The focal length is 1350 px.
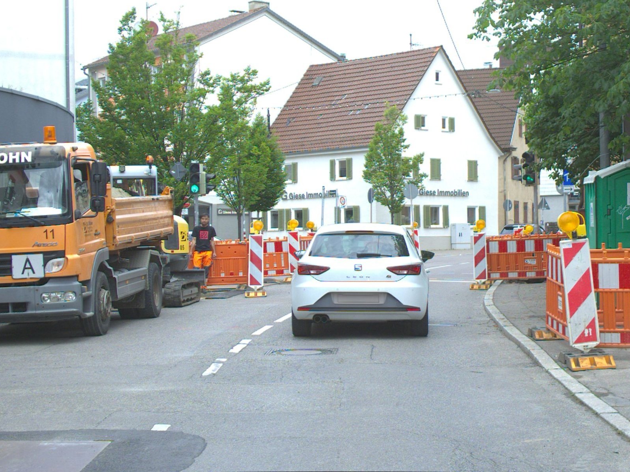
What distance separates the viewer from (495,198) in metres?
74.2

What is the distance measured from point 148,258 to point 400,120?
46.3m

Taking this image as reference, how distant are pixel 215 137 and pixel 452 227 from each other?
31.2 m

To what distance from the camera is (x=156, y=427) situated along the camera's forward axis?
9811 millimetres

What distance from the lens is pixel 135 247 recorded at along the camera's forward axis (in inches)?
763

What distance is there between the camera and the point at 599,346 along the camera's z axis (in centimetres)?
1343

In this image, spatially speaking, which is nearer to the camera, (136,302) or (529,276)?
(136,302)

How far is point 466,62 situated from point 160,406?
207ft

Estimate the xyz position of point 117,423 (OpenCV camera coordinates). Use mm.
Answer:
(-1467, 1380, 10041)

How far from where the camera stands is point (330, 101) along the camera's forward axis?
2994 inches

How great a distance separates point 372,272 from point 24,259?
14.3 feet

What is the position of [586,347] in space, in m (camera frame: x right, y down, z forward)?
(2.71, 1.10, 13.43)

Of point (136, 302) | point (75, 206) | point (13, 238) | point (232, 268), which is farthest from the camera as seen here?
point (232, 268)

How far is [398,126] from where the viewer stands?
66.6 meters

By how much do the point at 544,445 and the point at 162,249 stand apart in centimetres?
1373

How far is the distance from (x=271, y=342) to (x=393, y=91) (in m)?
56.9

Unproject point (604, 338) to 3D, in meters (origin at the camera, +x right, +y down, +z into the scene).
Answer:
(2.90, 1.02, 13.46)

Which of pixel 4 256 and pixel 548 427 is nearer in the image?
pixel 548 427

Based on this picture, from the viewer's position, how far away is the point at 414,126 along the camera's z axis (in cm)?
7012

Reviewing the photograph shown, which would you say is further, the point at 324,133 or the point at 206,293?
the point at 324,133

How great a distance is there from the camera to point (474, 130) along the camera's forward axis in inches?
2877

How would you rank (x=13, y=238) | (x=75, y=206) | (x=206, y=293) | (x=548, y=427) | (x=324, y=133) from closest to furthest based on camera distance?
(x=548, y=427) < (x=13, y=238) < (x=75, y=206) < (x=206, y=293) < (x=324, y=133)

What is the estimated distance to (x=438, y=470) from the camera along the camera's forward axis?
8.18 meters
